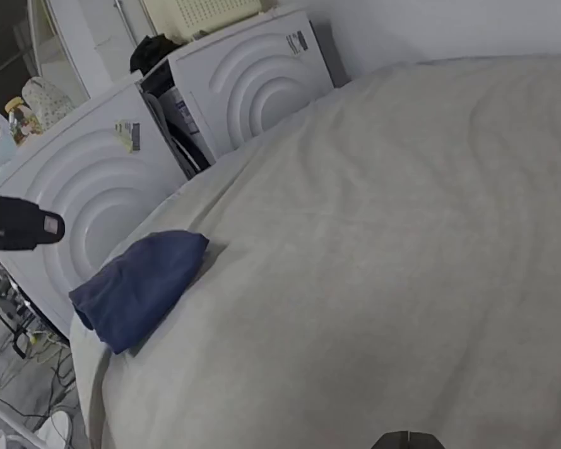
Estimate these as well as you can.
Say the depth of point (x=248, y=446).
22.9 centimeters

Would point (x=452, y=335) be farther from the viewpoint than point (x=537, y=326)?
Yes

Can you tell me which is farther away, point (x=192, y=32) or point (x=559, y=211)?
Point (x=192, y=32)

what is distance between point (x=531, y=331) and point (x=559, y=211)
13.2 centimeters

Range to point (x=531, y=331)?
17.9 centimeters

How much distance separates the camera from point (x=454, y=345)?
20.5 centimeters

